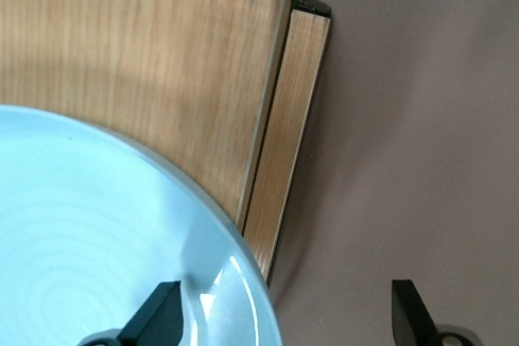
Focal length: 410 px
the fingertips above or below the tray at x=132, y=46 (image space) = below
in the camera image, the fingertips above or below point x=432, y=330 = above
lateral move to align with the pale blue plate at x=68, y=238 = left by 8.4 cm
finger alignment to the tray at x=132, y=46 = left by 5.0 cm, up by 9.5 cm
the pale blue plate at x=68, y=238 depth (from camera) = 15.8 cm
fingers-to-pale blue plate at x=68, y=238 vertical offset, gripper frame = up by 2.3 cm
